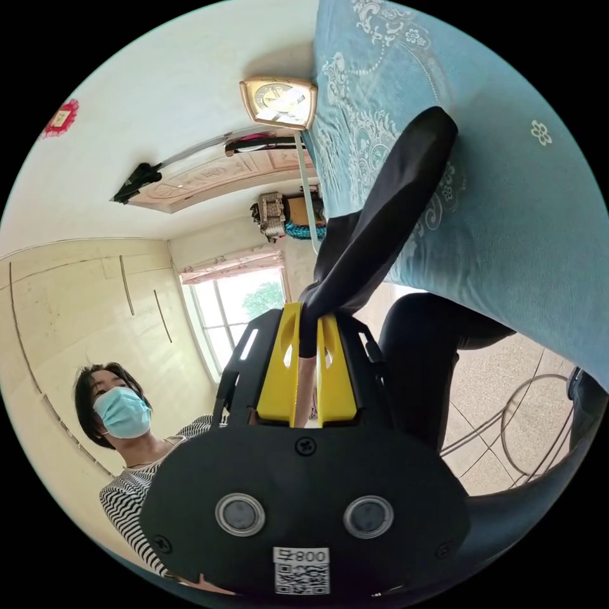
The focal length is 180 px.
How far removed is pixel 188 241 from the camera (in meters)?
3.293

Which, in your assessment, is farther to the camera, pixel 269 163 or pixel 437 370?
pixel 269 163

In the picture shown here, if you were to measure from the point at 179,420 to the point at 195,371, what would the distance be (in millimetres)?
1341

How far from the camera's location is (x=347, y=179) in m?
0.582

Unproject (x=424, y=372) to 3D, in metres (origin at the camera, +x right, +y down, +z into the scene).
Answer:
(0.225, 0.120, 0.288)

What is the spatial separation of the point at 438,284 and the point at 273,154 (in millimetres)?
2057

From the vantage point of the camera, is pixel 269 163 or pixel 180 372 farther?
pixel 180 372

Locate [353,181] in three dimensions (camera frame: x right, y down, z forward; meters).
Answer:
(0.165, -0.464, 0.534)

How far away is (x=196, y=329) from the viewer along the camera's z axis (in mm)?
4042

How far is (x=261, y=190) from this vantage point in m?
2.267

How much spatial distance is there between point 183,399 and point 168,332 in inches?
63.20

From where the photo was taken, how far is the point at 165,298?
3214 mm

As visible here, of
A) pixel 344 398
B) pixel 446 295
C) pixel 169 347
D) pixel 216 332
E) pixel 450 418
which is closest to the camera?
pixel 344 398

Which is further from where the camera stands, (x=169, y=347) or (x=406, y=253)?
(x=169, y=347)

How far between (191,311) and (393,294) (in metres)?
4.350

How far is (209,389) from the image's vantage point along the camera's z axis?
4390mm

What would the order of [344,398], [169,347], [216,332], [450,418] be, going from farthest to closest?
[216,332], [169,347], [450,418], [344,398]

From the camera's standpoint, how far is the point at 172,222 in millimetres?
2401

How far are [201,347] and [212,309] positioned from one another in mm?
1102

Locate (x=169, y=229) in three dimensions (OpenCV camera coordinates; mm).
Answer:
(-2663, -1547, 2614)

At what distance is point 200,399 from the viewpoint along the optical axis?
3.879 metres

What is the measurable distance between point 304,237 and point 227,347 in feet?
11.449

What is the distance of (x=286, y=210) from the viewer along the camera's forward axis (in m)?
2.556
